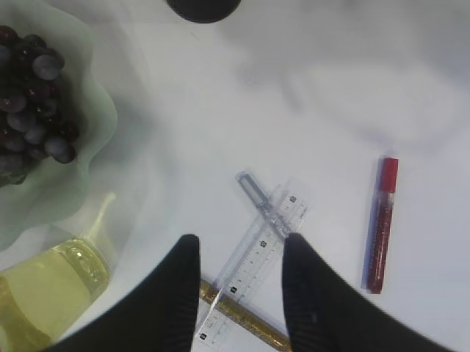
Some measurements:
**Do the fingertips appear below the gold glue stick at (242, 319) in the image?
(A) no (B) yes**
(A)

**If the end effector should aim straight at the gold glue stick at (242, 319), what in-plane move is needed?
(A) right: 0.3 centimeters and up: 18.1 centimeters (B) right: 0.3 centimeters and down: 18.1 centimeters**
(B)

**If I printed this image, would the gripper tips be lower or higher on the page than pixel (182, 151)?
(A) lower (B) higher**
(A)

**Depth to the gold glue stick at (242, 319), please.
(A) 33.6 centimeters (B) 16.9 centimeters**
(A)

